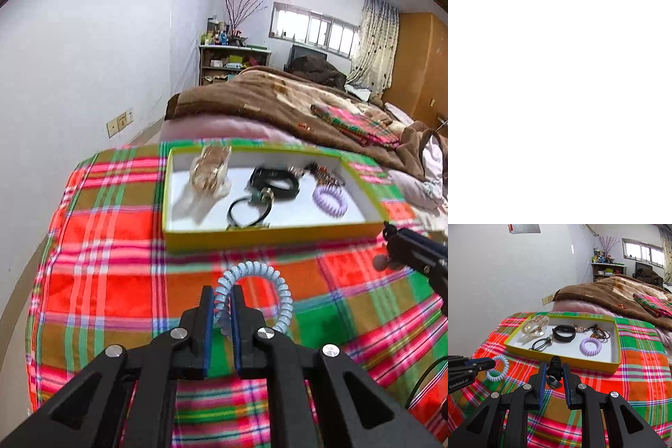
Find the distance between the black corded ornament at <555, 368> and the camera. 4.5in.
What is the depth value of the point at <602, 295>? 20.4in.
Okay, how far behind the point at <584, 389> does the plaid cloth at <640, 362> sit? 4.6in.
Depth estimate for the point at <526, 295>, please. 41.1in.
distance from camera to the brown blanket at <606, 296>? 20.1in.
Along the optical axis, what's the offset from the point at <490, 347> to the point at <517, 252>? 17.7in.
The point at <537, 306> is less than 100in from camera, true? Yep.
